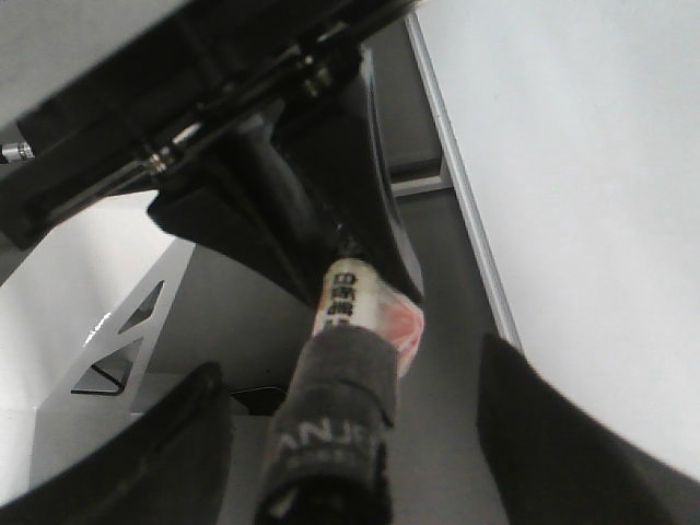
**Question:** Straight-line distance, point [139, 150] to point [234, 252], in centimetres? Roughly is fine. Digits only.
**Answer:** 4

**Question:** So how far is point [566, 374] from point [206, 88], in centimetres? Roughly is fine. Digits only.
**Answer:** 33

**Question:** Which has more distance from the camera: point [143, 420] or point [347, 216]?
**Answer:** point [347, 216]

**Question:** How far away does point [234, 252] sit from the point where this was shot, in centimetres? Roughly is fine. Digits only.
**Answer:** 15

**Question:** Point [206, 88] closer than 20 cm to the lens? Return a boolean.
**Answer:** true

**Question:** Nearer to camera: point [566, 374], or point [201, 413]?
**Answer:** point [201, 413]

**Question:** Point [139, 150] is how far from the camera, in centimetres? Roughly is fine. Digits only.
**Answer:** 13

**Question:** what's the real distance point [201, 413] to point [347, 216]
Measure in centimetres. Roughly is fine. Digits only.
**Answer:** 7

